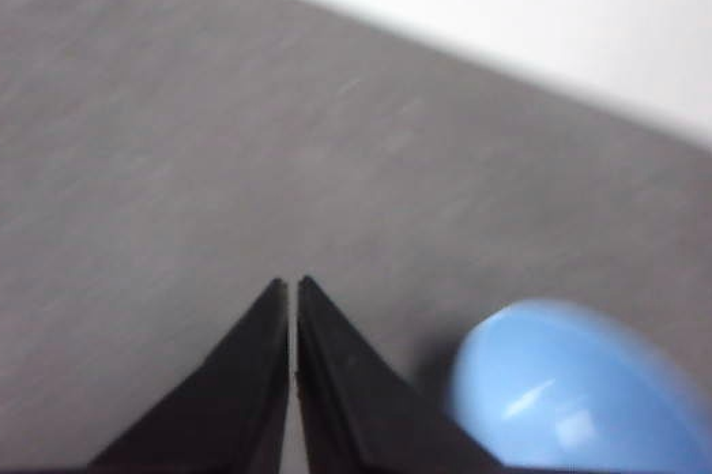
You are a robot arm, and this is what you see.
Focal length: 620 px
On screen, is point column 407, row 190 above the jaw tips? yes
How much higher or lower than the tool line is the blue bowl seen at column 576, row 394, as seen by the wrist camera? 6 inches down
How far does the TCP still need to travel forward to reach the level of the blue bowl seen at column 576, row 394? ~6 inches
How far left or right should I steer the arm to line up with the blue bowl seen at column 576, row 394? 6 inches to the right
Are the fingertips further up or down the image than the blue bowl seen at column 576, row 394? up
